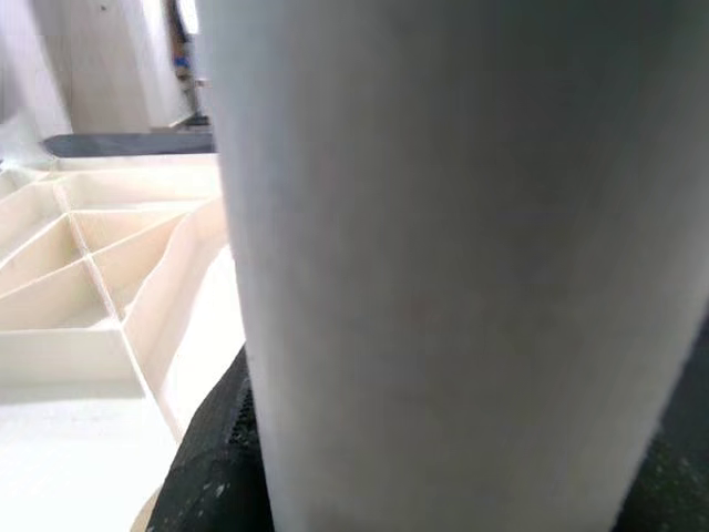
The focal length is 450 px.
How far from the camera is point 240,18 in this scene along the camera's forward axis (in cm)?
4.0

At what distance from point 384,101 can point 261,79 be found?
0.012 meters

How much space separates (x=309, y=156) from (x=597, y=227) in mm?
28

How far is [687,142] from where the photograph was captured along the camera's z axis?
4.0 cm

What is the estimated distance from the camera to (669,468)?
0.059 m

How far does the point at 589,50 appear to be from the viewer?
0.036m

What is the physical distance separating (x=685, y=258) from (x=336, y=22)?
4.1cm

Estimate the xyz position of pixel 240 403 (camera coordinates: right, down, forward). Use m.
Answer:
(-0.016, 0.020, 0.064)

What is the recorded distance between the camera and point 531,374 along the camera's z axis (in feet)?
0.165

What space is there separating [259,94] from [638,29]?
1.27 inches

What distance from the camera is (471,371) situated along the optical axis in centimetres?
5.0

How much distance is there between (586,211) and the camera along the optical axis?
0.042m

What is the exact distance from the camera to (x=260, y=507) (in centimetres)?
6.0

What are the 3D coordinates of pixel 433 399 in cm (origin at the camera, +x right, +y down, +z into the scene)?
(0.9, 1.6, 5.2)

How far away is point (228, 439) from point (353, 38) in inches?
2.01

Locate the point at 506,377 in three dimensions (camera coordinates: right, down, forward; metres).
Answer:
(0.017, 0.013, 0.051)

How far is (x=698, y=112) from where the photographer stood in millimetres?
38
